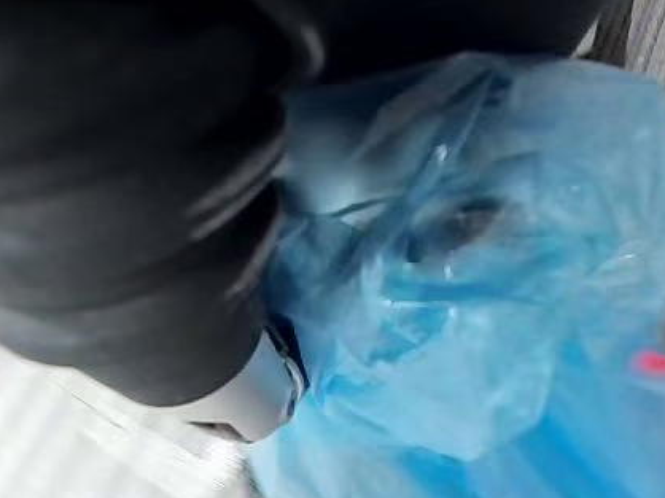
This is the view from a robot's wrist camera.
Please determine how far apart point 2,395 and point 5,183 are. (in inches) Roughly 39.4 inches.
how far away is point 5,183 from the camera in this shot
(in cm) Roughly 9.1 centimetres.
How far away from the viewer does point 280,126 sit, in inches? Roughly 4.1 inches.
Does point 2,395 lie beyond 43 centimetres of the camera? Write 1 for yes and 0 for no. 1
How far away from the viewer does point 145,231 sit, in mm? Roughly 106 millimetres.
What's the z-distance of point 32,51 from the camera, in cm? Roughly 7.8 centimetres.
